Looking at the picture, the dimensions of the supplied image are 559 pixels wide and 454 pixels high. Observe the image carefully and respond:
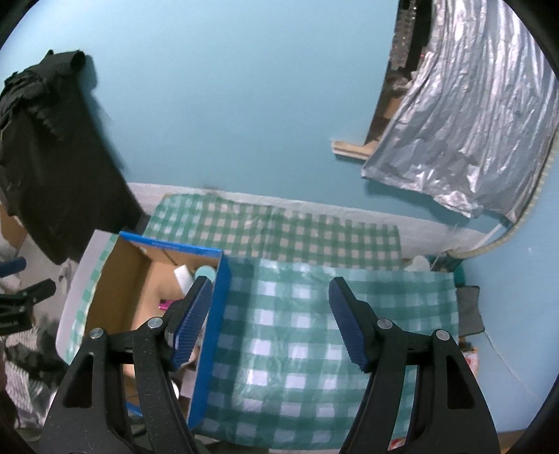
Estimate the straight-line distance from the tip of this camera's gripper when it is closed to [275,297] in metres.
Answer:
0.29

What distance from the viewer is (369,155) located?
614 millimetres

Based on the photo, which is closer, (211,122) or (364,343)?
(364,343)

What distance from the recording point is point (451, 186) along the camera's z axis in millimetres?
561

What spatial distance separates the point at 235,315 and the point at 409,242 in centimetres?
103.0

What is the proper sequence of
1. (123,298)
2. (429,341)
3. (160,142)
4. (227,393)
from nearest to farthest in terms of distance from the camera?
(429,341), (227,393), (123,298), (160,142)

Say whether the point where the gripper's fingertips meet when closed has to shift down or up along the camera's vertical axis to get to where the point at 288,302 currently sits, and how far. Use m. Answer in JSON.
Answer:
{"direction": "down", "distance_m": 0.113}

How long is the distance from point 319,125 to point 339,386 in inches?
26.55

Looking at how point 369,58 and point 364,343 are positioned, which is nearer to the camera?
point 364,343

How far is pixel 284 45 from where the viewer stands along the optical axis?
407mm

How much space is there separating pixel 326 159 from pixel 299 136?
0.13 m

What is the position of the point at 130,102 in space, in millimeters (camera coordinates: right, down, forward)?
(-524, -461, 582)

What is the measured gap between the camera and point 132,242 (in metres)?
0.38

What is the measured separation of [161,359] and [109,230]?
115.3cm

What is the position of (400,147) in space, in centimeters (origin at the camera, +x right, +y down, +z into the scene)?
(39.2, -23.8, 53.5)

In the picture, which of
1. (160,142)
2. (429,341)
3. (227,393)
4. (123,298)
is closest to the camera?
(429,341)

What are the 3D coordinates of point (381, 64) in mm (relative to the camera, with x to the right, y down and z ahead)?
(289, -422, 388)

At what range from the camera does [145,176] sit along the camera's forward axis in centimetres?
92.8

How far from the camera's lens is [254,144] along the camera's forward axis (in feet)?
2.31

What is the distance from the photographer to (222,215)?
36.55 inches

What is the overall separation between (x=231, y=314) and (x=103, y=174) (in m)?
0.93

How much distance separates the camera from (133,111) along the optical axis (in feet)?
2.01

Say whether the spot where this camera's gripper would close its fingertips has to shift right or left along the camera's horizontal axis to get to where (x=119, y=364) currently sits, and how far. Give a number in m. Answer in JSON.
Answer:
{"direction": "left", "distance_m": 0.064}

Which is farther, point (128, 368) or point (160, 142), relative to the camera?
point (160, 142)

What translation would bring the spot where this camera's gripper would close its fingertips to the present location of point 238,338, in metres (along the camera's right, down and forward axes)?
(-0.060, 0.172, 0.229)

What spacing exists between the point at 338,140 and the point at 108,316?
0.77m

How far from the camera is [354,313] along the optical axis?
0.273 feet
